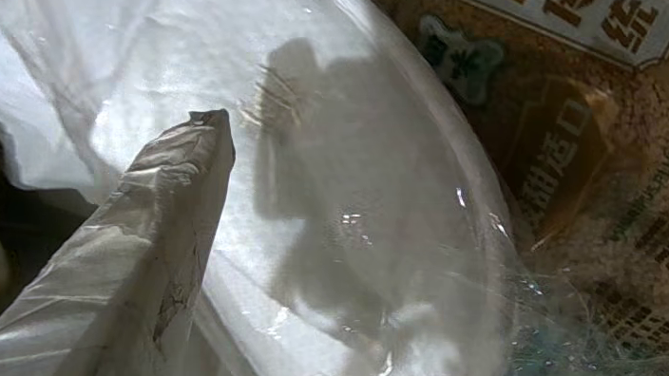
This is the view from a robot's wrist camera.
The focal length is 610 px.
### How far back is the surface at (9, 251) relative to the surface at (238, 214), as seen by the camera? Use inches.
approx. 7.8 inches

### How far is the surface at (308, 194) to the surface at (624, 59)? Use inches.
approx. 3.9 inches

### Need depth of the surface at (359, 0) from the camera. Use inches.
approx. 6.2 inches

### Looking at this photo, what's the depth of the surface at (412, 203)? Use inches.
approx. 5.8 inches

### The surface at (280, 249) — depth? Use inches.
approx. 6.9 inches

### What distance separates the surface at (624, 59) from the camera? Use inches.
approx. 6.6 inches

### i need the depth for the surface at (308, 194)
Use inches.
approx. 6.6 inches

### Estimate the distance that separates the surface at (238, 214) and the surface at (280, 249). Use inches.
approx. 0.6 inches

